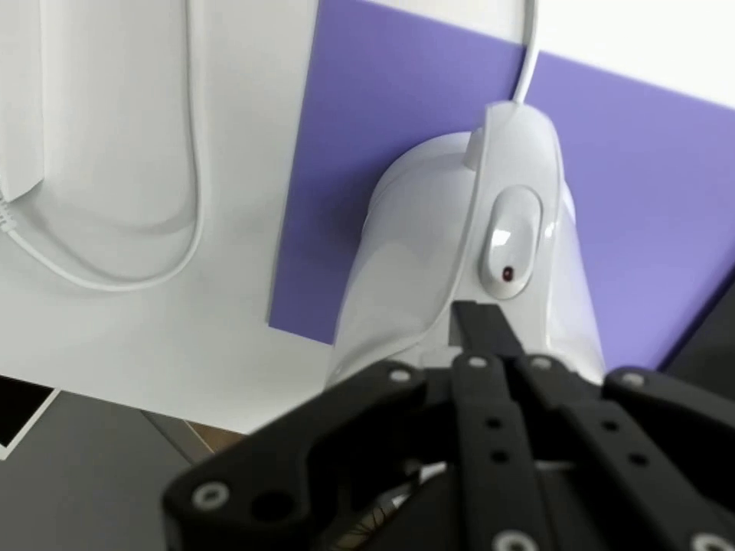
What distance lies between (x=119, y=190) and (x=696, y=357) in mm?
434

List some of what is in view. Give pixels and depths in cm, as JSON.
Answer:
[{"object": "oval switch", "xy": [514, 230], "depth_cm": 18.9}, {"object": "small dark red indicator", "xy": [507, 273], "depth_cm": 19.4}, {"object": "kettle", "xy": [404, 261], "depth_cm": 24.9}]

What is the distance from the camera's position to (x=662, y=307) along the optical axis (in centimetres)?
38.6

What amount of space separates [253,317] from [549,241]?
31.8 cm

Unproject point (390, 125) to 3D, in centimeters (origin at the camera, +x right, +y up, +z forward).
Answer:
(1.5, 9.3, 34.8)

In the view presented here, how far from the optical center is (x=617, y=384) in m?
0.118

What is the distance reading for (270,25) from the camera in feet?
1.073

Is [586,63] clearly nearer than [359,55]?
Yes

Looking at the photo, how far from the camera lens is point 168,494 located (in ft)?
0.279

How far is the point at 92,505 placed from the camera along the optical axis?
1.367 meters

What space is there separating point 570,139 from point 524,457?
28.3 cm

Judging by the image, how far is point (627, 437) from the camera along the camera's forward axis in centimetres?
9.3

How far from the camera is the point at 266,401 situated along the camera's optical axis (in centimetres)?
52.2

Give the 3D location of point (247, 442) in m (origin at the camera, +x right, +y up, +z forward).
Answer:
(-0.021, -0.029, 0.098)

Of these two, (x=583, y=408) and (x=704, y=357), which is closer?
(x=583, y=408)

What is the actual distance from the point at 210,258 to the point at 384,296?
0.774 feet

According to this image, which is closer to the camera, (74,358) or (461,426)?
(461,426)

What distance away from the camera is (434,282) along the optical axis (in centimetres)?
22.2
